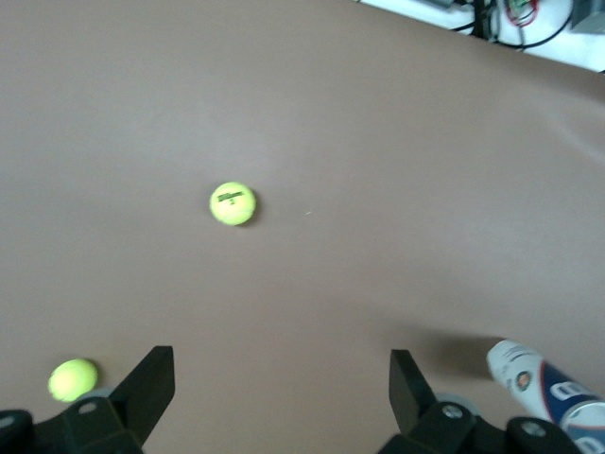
depth to the point at (276, 305) (inches)	25.0
the point at (490, 402) farther than the point at (407, 412) by (inches)	19.5
the point at (112, 100) z-depth (inches)	25.0
the point at (52, 221) distance to camera (inches)	25.8
depth of the point at (322, 147) (inches)	24.2
the point at (36, 267) range from camera (inches)	26.1
straight-line distance the point at (52, 221) to the point at (36, 267) (inches)	3.5
